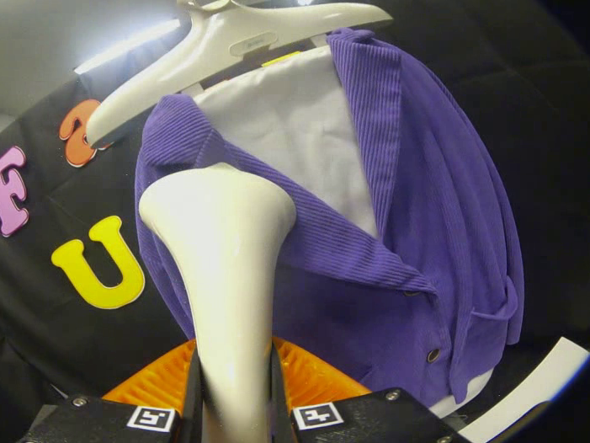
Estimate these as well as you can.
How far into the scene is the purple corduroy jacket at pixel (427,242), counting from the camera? 24.8 cm
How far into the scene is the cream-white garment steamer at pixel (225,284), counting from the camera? 11.4 cm
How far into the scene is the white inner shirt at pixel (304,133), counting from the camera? 23.6 cm
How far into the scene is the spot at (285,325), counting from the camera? 24.4 cm
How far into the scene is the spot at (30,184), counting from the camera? 59.5 cm
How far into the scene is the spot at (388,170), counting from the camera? 22.4 cm
